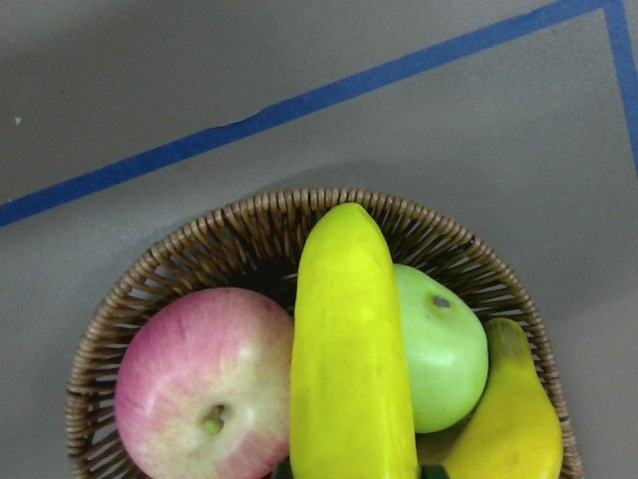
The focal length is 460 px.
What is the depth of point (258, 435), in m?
0.167
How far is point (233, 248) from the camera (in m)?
0.213
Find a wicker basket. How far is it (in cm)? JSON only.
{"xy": [151, 270], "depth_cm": 19.8}
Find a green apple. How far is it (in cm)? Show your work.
Position in the image: (439, 339)
Opposite edges: (437, 282), (456, 424)
Apparent span = √((456 − 437)² + (424 − 282)²) = 143 px
Physical span ≈ 5.8 cm
Depth = focal length × physical span / apparent span = 460 × 5.8 / 143 = 18.7 cm
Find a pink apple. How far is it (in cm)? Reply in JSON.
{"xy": [200, 379], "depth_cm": 16.6}
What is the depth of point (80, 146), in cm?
22.4
